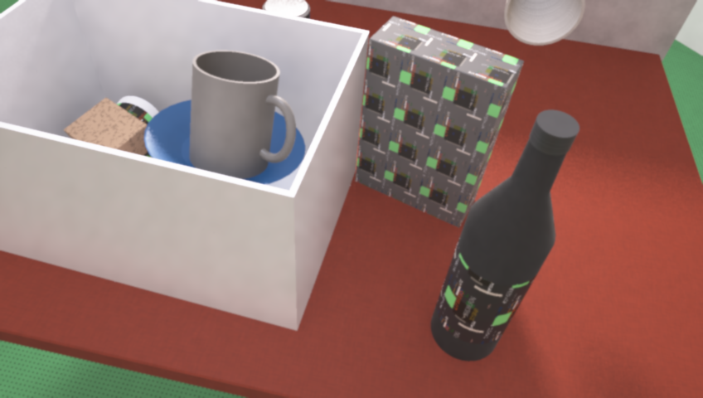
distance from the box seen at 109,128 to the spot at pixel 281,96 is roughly 20.8 centimetres
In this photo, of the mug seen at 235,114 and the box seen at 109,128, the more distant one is the box.
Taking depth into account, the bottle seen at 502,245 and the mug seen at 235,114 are 28.3 centimetres apart.
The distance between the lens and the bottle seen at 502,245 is 43.6 centimetres.
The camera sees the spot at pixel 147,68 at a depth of 71.2 centimetres.
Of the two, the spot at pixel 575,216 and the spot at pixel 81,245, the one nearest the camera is the spot at pixel 81,245.
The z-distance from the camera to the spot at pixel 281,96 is 68.8 centimetres.
